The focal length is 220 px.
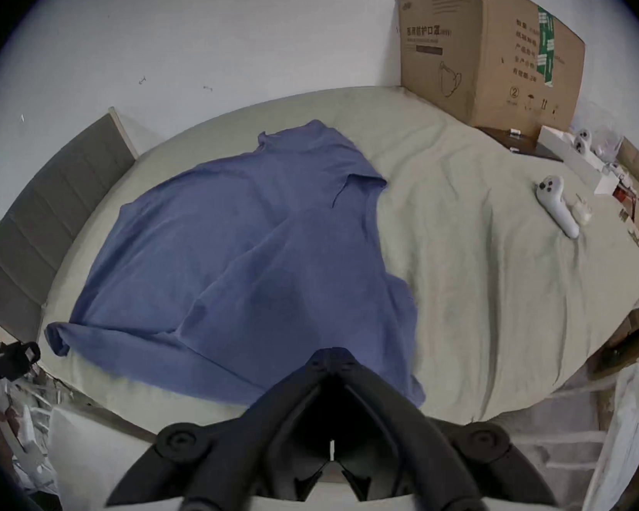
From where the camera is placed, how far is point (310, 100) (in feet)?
2.333

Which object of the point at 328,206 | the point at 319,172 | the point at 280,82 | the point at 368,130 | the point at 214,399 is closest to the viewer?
the point at 214,399

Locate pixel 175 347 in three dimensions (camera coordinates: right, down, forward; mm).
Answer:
(-156, 96, 189)

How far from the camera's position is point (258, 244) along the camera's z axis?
257 mm

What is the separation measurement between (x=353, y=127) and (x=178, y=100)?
979 millimetres

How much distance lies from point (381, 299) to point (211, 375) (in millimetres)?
176

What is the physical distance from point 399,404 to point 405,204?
0.849 feet

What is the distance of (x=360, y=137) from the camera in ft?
1.360

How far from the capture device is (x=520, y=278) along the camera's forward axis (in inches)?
6.93

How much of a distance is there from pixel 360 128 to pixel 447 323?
45.9 centimetres

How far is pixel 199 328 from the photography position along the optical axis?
19.6cm

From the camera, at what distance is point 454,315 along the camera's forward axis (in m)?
0.172

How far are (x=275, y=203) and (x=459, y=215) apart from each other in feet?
0.830

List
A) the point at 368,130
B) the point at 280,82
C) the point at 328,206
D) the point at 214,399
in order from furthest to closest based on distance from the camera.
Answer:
the point at 280,82 > the point at 368,130 > the point at 328,206 > the point at 214,399

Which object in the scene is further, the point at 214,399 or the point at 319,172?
the point at 319,172

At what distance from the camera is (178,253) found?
276mm

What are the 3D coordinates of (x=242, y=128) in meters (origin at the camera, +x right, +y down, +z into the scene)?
(-0.252, -0.409, 0.606)

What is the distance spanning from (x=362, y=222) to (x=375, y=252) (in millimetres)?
49

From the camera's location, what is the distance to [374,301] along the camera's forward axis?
0.648ft

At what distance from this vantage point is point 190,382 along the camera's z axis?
0.542ft

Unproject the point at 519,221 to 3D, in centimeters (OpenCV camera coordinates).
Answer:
(28.4, -5.1, 22.3)

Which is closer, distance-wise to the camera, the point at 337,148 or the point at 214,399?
the point at 214,399

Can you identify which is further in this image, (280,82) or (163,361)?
(280,82)
